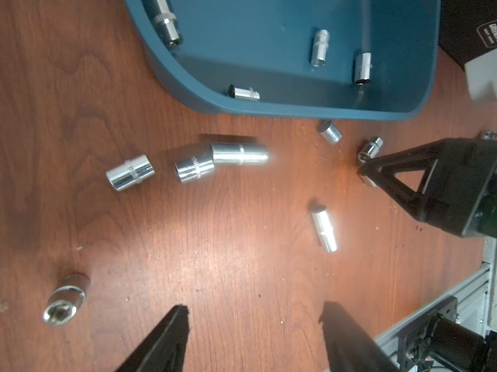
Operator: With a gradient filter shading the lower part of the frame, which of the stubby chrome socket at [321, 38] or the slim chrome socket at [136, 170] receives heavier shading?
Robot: the slim chrome socket
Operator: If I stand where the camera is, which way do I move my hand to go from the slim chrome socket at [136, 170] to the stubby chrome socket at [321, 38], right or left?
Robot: right
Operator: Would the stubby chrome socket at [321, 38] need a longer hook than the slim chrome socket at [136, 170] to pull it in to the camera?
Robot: yes
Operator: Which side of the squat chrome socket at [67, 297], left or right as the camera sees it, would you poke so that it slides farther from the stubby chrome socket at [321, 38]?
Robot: right
